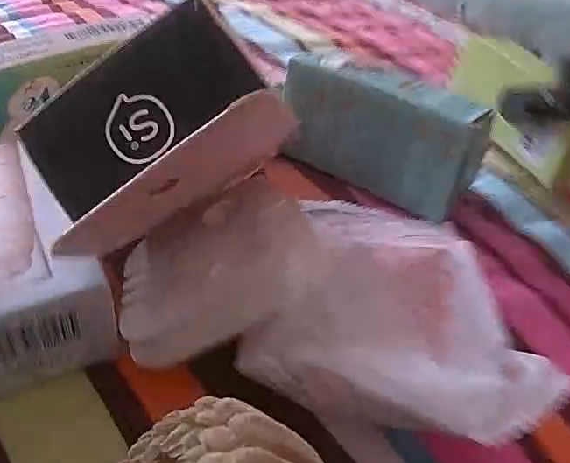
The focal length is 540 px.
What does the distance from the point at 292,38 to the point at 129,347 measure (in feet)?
1.062

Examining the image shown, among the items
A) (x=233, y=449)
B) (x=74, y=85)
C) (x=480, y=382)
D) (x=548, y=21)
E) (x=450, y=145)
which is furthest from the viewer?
(x=548, y=21)

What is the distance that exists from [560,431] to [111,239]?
15.0cm

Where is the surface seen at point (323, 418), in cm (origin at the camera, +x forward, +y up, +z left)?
(13.9, -5.0, -1.1)

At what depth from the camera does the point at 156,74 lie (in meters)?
0.124

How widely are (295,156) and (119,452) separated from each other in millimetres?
160

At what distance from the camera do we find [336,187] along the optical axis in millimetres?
234

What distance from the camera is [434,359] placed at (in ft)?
0.380

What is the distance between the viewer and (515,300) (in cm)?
19.8

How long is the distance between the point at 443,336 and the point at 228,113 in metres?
0.068

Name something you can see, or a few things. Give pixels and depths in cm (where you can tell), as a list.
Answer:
- white barcoded box (23,286): 12.2 cm
- black-and-pink box (145,129): 12.2 cm
- green carton (531,76)
- teal carton (382,137): 21.7 cm

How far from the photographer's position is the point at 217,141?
114mm

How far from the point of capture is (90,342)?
13.4 cm

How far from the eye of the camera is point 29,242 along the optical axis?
0.133 metres

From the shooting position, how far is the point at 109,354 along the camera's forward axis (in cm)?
14.0

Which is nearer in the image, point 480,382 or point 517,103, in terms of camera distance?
point 480,382

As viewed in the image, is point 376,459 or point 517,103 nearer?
point 376,459

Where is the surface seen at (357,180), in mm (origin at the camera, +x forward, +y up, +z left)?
(232, 22, -31)
